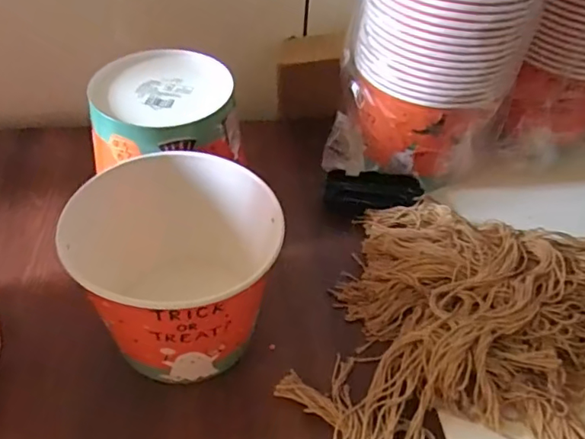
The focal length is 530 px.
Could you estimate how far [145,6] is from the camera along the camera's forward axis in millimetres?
869

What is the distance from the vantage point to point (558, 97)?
0.604 metres

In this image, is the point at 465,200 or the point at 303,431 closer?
the point at 303,431

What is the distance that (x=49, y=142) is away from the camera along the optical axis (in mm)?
687

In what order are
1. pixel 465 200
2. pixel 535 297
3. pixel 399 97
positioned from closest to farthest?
pixel 535 297 → pixel 399 97 → pixel 465 200

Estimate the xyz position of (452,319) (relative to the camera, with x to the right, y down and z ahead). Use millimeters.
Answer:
(136, 85, 452)

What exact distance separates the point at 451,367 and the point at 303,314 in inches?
5.71

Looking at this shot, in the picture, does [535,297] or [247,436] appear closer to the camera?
[247,436]

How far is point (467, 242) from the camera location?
52.7 cm

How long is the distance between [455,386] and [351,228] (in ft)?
0.694

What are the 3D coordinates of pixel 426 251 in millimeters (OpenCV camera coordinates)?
(133, 32, 526)

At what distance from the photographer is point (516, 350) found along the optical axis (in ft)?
1.513

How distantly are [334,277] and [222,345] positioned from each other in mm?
157

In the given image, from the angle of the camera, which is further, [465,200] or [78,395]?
[465,200]

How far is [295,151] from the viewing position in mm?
700

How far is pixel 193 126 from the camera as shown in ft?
1.547

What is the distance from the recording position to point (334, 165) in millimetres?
657

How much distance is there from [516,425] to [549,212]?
0.301 meters

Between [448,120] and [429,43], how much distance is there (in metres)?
0.087

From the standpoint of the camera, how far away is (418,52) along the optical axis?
51.5 cm

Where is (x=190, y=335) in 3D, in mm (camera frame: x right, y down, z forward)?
(-76, 86, 394)

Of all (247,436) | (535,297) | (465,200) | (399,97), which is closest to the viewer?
(247,436)

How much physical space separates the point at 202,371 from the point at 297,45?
0.460m
